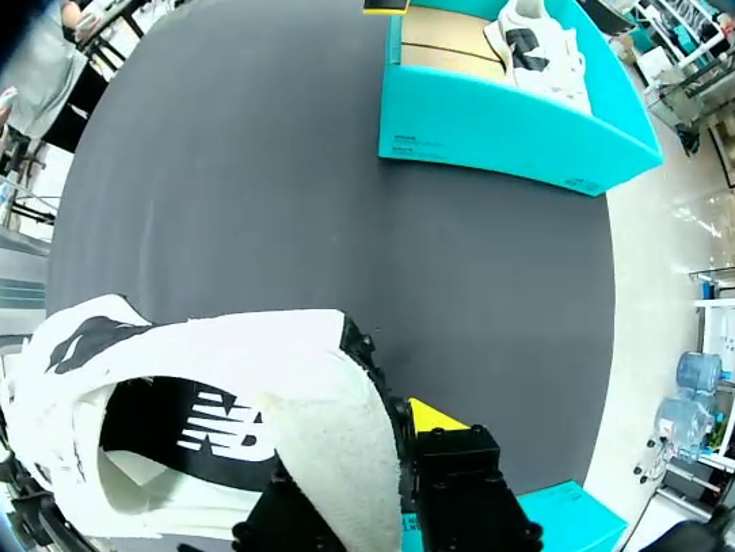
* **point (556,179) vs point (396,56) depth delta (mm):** 121
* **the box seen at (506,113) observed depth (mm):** 184
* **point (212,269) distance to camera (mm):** 281
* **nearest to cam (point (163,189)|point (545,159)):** point (545,159)
